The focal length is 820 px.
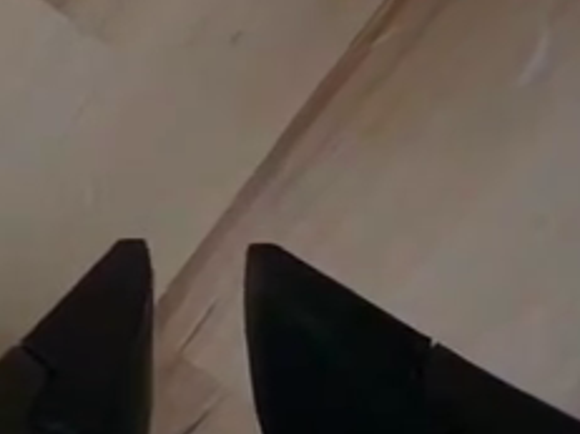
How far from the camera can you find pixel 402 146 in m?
0.20

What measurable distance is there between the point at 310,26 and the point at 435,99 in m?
0.03

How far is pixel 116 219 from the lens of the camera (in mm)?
216

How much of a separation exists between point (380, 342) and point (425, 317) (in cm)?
14.0

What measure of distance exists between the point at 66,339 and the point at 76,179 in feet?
0.48

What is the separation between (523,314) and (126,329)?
15.4cm

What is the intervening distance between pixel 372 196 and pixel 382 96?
0.03 meters

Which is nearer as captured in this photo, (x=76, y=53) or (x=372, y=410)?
(x=372, y=410)

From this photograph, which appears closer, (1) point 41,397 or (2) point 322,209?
(1) point 41,397

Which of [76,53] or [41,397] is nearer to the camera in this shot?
[41,397]

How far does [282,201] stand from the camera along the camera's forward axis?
0.692 ft

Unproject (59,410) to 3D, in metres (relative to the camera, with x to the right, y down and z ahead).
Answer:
(-0.018, 0.015, 0.062)

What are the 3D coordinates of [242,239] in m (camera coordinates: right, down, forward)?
(-0.013, 0.006, 0.215)

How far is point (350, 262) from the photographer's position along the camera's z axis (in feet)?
0.70

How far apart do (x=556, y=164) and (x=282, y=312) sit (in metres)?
0.13

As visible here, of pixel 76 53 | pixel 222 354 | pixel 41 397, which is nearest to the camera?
pixel 41 397

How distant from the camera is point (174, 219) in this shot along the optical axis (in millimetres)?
215

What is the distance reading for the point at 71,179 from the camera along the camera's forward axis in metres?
0.21

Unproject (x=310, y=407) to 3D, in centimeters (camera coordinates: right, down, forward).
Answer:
(0.1, 1.8, 8.3)

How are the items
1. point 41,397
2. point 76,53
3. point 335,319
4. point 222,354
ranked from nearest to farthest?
point 41,397
point 335,319
point 76,53
point 222,354

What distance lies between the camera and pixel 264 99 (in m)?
0.20

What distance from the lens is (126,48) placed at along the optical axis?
202mm

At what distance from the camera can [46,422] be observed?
0.06 meters
